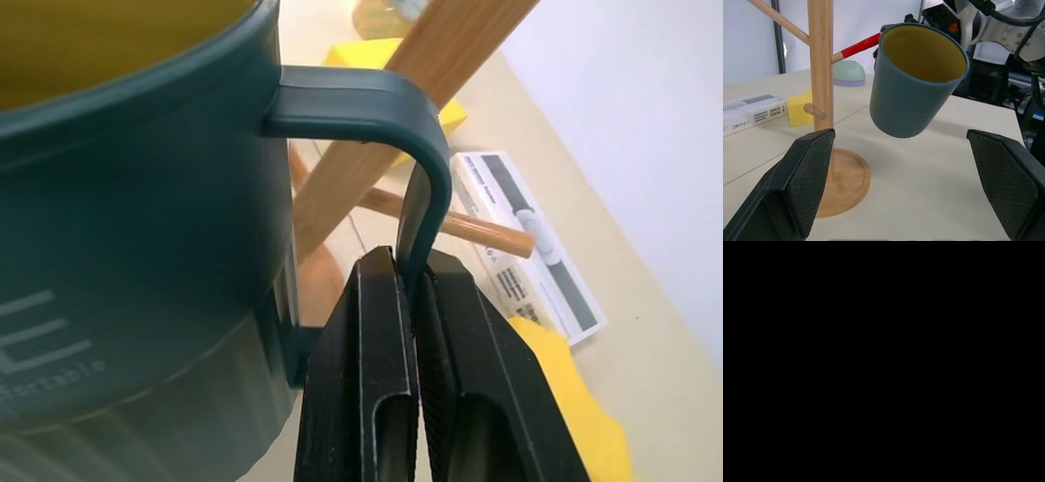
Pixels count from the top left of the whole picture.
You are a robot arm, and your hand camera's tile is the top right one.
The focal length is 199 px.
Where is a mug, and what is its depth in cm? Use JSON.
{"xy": [916, 83], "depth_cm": 15.9}
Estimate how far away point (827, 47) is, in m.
0.189
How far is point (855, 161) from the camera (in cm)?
31.0
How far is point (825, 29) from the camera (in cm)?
18.1
